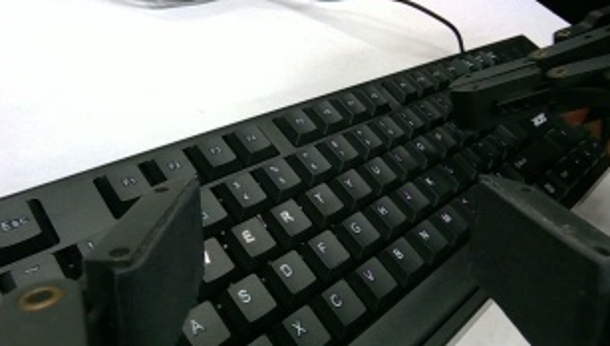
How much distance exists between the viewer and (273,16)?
1.015 feet

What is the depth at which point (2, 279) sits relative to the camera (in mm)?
127

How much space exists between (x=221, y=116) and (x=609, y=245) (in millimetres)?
189

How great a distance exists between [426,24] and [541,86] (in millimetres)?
203

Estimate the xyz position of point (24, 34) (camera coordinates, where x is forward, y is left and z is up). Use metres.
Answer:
(0.220, 0.144, 0.071)

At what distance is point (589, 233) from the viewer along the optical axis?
7.1 cm

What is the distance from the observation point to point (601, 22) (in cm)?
21.7

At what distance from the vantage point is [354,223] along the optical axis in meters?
0.180

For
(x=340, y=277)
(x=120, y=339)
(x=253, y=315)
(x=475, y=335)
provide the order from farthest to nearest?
(x=475, y=335) → (x=340, y=277) → (x=253, y=315) → (x=120, y=339)

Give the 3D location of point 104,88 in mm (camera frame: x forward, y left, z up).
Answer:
(214, 100, 42)

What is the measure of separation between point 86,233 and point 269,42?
186 millimetres

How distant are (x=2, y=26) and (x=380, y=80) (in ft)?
0.676

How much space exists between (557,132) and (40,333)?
32.0cm

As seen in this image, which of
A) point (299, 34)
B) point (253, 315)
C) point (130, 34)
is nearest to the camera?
point (253, 315)

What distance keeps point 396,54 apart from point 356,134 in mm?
142

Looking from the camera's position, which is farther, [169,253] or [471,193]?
[471,193]

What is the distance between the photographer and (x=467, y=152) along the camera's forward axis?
24.1 centimetres

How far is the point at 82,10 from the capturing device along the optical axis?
247 millimetres

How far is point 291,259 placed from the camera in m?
0.160

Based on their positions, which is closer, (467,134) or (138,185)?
(138,185)

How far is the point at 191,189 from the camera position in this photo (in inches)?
3.70

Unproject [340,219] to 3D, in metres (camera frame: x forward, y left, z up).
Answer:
(0.186, -0.015, -0.020)

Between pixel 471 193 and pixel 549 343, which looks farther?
pixel 471 193
